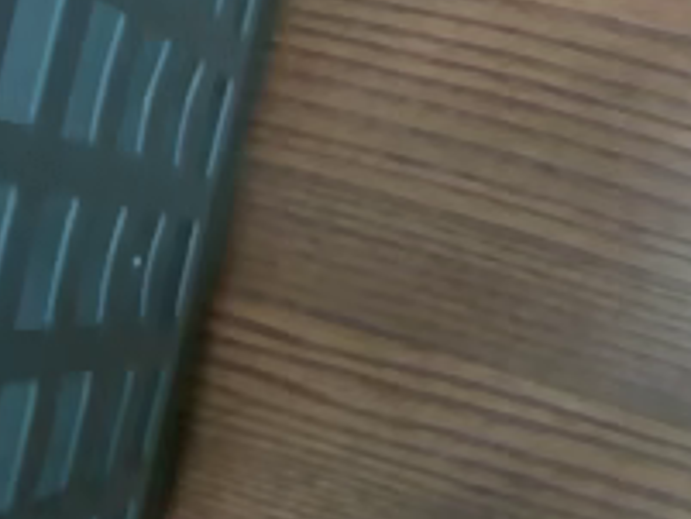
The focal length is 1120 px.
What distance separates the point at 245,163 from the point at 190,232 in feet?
0.14

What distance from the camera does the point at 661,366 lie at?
0.990 ft

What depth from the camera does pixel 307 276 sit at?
1.097ft

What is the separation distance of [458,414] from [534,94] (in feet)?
0.31

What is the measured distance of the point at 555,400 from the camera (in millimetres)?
311

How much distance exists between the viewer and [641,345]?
0.997ft

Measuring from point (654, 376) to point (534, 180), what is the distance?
0.07 metres

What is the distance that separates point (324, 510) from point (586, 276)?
0.10 m

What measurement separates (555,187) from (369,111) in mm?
58

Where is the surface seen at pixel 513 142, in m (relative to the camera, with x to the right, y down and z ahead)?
(0.048, -0.033, 0.318)

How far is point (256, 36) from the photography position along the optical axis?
32.6 cm

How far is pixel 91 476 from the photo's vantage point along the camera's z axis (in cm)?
27.8

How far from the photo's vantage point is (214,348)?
342mm

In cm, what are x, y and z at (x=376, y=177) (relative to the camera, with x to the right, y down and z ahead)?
(1.0, -2.3, 33.0)

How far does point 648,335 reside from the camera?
0.30m

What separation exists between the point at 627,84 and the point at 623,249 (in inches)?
1.83

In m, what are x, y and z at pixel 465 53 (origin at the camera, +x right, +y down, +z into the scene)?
(0.035, -0.059, 0.323)

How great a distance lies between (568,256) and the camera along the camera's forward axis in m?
0.31
